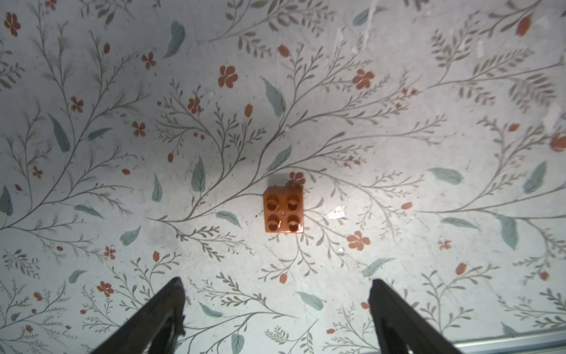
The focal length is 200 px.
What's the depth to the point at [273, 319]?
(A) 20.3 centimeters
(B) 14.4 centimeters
(A) 20.3 centimeters

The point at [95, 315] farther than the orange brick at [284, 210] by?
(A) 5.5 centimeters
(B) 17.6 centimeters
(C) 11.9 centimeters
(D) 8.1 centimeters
(D) 8.1 centimeters

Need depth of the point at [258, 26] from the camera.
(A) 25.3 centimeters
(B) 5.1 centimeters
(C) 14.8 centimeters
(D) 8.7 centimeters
(C) 14.8 centimeters

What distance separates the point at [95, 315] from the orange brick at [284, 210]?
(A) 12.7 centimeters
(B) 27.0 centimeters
(B) 27.0 centimeters

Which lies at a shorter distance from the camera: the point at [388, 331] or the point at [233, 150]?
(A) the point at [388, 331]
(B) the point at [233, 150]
(A) the point at [388, 331]

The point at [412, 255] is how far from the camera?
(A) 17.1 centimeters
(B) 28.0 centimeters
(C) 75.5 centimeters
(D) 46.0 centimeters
(A) 17.1 centimeters

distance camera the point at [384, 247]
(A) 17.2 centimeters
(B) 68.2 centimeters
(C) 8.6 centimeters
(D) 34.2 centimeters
(A) 17.2 centimeters

